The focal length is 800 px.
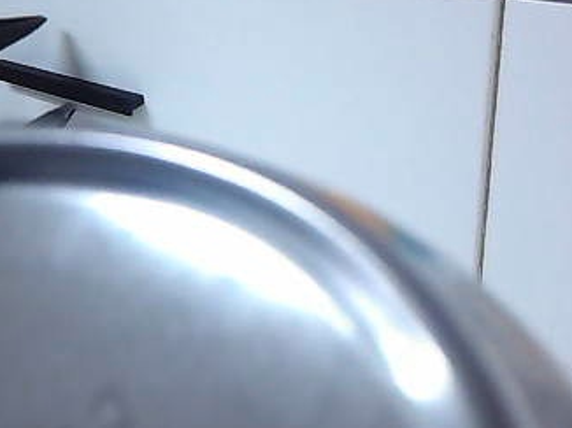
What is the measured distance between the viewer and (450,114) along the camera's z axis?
38.6 centimetres

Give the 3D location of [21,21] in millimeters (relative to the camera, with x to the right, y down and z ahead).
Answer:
(-166, -122, 490)

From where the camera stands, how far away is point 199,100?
48.0cm

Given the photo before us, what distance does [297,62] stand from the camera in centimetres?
42.1

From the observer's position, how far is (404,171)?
41.9 cm

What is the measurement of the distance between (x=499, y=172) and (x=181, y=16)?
0.195 m

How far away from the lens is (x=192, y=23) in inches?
17.72

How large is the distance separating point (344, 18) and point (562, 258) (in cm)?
15.4

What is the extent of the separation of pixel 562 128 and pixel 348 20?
0.359 feet

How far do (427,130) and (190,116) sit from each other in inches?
6.29

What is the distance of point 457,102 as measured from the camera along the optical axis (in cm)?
38.1

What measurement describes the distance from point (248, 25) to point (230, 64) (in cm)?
2.9

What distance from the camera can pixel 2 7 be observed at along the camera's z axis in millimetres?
546

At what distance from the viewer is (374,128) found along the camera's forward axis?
1.362ft

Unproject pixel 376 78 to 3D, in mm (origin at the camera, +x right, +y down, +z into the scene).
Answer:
(44, -67, 398)

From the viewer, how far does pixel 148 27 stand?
1.551 ft

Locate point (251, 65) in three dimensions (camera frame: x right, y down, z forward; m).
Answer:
(-0.019, -0.082, 0.441)
